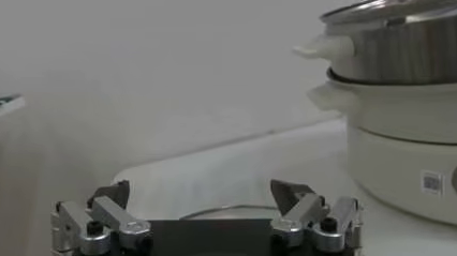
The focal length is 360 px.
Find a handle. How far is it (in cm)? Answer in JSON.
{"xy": [330, 47], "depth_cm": 37.4}
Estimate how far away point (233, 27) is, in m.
0.693
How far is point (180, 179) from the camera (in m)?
0.630
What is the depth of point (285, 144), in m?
0.656
